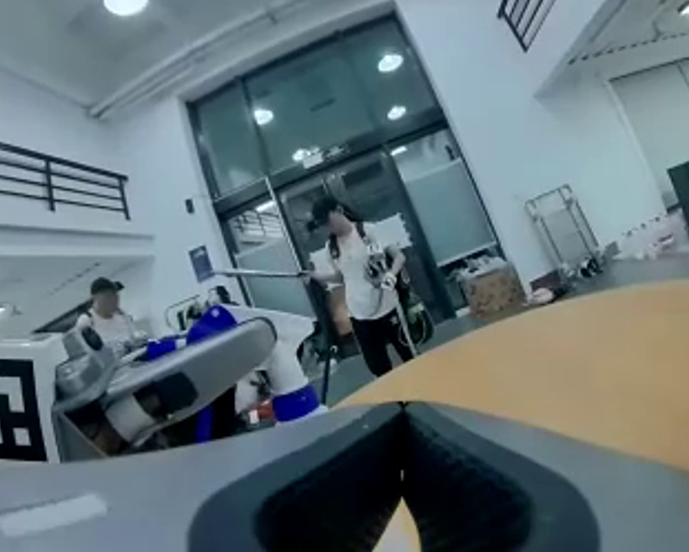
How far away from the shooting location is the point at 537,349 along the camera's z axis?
0.47 m

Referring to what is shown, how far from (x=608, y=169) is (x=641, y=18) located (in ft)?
5.01

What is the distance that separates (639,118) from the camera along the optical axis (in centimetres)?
240.9

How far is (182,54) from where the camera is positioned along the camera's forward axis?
311.0 cm

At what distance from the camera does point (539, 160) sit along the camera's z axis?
2804 millimetres

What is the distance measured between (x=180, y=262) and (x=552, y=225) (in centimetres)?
391.6

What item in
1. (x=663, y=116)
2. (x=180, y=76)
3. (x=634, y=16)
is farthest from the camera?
(x=180, y=76)

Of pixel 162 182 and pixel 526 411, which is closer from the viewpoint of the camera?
pixel 526 411

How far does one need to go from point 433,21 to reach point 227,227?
321.3 centimetres

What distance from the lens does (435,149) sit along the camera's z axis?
3273 mm

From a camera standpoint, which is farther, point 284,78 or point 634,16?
point 284,78

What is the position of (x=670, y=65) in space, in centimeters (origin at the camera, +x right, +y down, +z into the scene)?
(354.6, -235.4, 219.0)

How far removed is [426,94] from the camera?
3.22m

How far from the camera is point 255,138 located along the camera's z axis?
360.8cm

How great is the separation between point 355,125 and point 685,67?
396.3cm

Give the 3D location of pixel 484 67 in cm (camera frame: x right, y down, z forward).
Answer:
(136.8, -215.5, 284.6)

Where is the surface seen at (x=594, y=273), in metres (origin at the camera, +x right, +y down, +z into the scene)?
(2.225, 0.019, 2.476)

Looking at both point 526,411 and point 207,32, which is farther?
point 207,32

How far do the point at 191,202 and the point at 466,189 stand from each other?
9.723 feet

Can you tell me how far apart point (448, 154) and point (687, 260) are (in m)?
2.49

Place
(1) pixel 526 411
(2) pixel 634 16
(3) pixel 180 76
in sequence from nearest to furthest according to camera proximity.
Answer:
(1) pixel 526 411 → (2) pixel 634 16 → (3) pixel 180 76

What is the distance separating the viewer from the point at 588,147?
263.6 centimetres

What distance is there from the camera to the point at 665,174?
2381 millimetres
